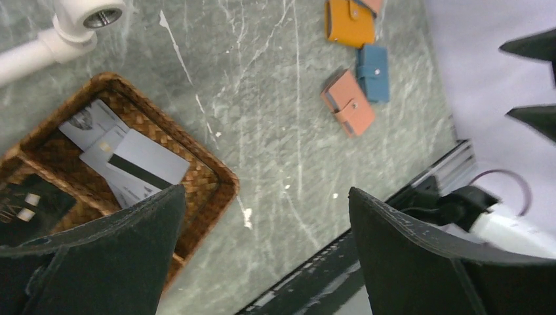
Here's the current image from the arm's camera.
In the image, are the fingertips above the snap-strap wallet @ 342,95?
No.
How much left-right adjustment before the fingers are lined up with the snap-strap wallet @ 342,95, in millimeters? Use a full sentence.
The sideways correction needed to align the end effector with the snap-strap wallet @ 342,95 is 116 mm to the right.
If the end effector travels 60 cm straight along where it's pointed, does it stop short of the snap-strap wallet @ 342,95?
No
